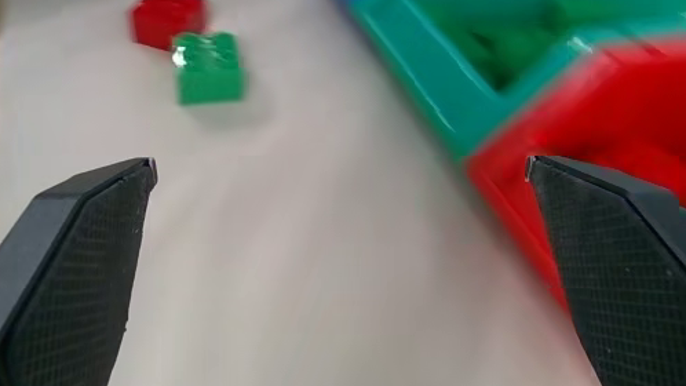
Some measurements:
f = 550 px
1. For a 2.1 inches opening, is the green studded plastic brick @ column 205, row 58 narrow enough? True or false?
True
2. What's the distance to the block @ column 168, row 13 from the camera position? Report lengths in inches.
11 inches
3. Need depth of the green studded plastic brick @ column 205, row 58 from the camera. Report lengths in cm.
26 centimeters
